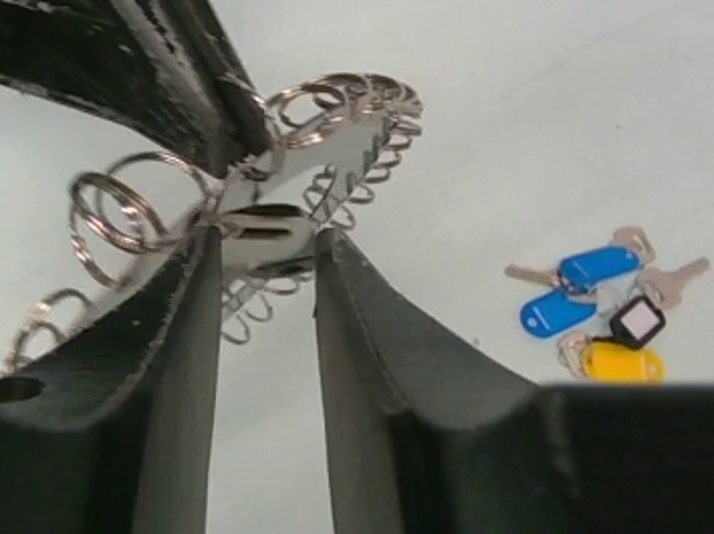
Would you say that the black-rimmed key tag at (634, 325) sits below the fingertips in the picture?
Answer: Yes.
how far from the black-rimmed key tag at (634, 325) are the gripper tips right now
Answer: Approx. 356 mm.
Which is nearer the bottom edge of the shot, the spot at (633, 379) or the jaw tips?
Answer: The spot at (633, 379).
